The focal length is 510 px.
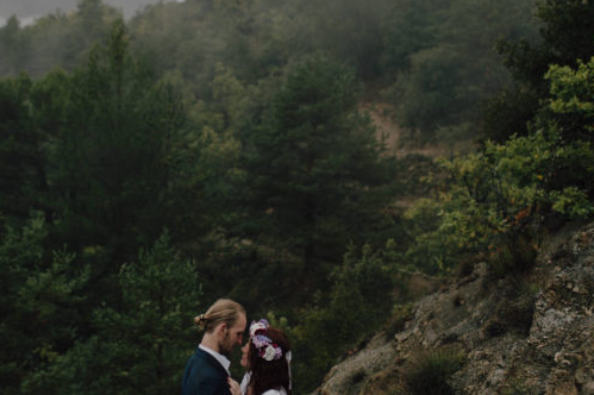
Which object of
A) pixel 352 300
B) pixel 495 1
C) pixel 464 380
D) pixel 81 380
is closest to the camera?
pixel 464 380

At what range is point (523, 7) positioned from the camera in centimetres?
3041

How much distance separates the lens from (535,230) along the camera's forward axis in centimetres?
845

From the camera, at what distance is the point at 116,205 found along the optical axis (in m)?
18.0

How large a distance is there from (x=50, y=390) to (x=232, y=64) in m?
39.9

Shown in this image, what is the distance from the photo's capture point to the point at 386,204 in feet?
71.7

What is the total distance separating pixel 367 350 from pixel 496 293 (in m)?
3.75

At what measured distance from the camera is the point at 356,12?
148ft

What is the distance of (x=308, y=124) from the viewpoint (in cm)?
2053

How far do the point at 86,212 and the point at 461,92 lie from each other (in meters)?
22.6

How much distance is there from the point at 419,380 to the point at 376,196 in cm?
1474

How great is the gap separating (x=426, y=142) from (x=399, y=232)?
1380 centimetres

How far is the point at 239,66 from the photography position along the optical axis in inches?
1843

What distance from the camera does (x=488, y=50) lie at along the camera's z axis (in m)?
31.2

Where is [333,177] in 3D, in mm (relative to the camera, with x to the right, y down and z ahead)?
(1439, -797, 21317)

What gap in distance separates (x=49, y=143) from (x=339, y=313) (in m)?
13.5

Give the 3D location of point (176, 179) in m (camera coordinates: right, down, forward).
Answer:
(-4.92, -0.75, 20.51)

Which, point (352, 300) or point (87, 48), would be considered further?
point (87, 48)

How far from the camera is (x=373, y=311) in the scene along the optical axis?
604 inches

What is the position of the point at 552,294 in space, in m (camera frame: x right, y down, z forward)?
(2.95, 1.14, 6.39)

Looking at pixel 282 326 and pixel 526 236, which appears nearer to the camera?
pixel 526 236

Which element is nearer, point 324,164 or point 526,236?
point 526,236

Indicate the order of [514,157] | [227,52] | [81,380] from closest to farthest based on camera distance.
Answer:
[514,157] → [81,380] → [227,52]
